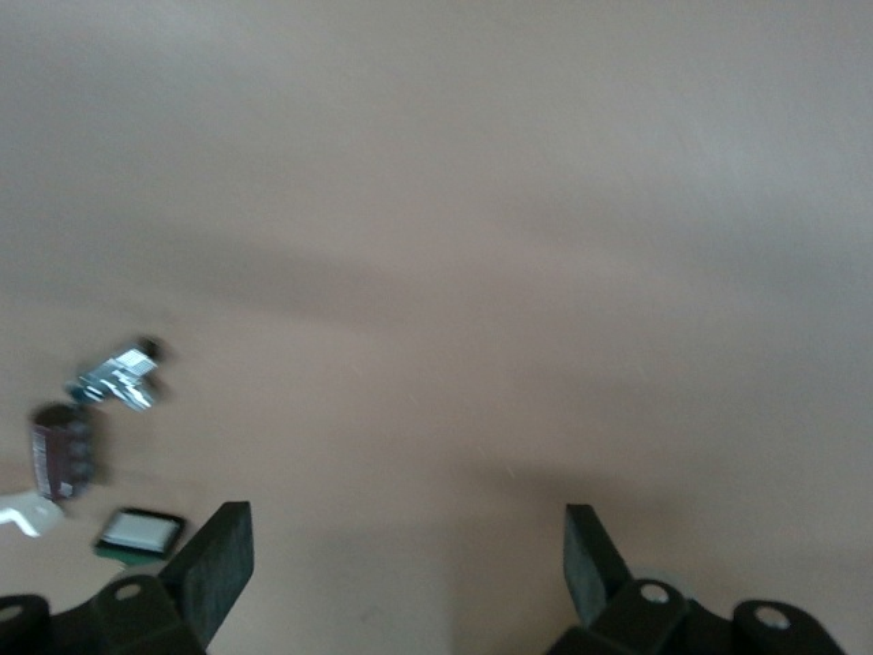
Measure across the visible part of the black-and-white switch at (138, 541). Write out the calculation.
Actual size ~ 3.7 cm
Edge pixels: (135, 564), (144, 510)
Apparent size = sqrt((144 - 135)**2 + (564 - 510)**2) = 55 px
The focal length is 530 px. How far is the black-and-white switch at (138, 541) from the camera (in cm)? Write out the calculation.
Depth = focal length * actual size / apparent size = 530 * 3.7 / 55 = 35.7 cm
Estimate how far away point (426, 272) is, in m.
0.31
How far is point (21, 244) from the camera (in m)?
0.31
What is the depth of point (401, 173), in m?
0.29
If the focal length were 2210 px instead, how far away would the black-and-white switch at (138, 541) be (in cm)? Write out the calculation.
Depth = focal length * actual size / apparent size = 2210 * 3.7 / 55 = 148.7 cm
